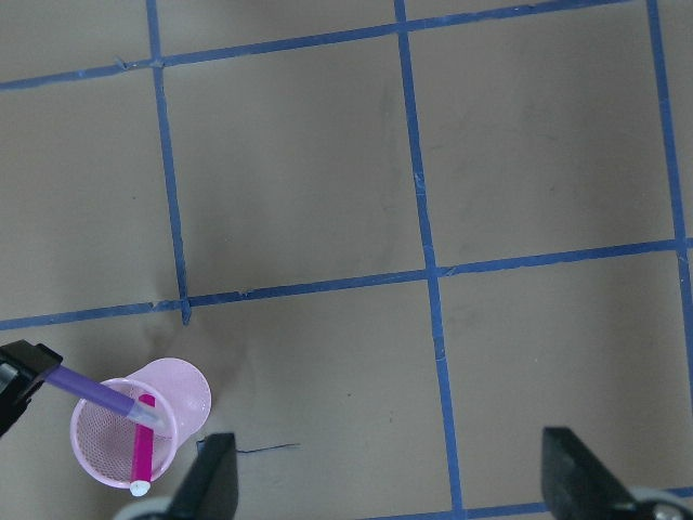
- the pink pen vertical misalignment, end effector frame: down 13.0 centimeters
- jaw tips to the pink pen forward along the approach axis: 24.5 centimeters
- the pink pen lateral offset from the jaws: left 18.3 centimeters
